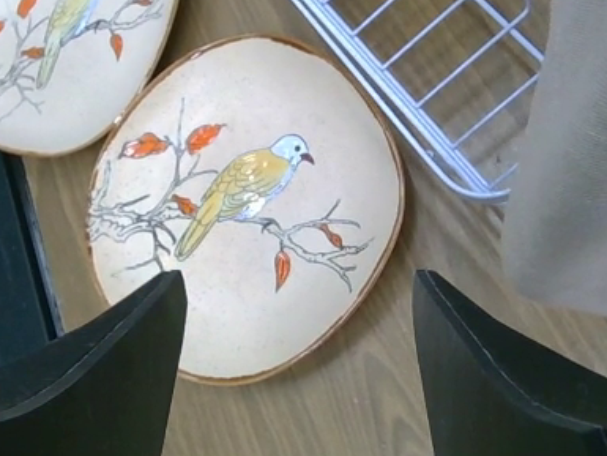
Query: Give me the range from the camera to pixel [489, 144]. (Unit: millimetres)
Result: ~328 mm
Query: Is pixel [96, 207] out past 270 mm from the camera?
Result: Yes
Query: Say how far pixel [21, 164] is from pixel [29, 437]. (Unit: millimetres)
Result: ~431 mm
